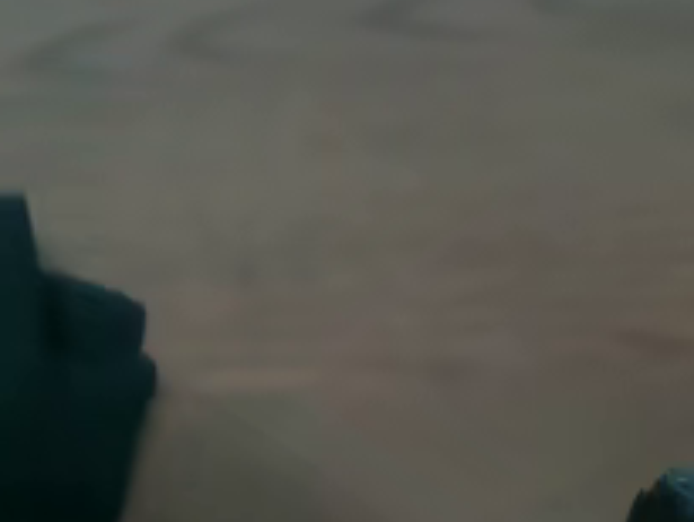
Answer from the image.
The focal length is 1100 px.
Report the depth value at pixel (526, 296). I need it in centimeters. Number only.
49
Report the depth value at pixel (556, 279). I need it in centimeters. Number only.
50
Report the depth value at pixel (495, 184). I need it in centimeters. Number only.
54
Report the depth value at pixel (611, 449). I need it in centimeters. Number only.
45
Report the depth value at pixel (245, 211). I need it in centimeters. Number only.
52
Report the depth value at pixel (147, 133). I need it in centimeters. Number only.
56
